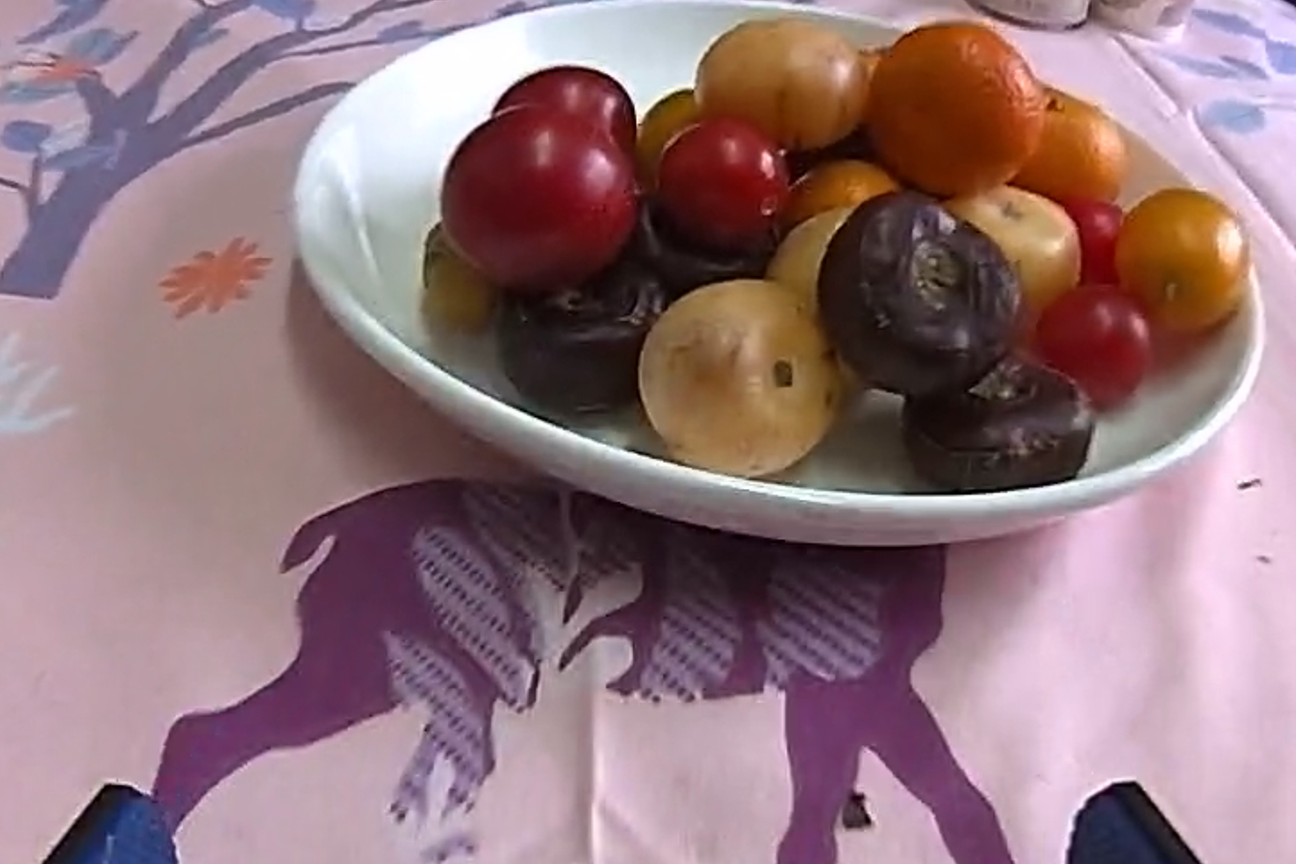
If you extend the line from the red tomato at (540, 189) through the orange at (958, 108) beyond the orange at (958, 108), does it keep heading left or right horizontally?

right

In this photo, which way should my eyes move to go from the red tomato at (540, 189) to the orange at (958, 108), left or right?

right

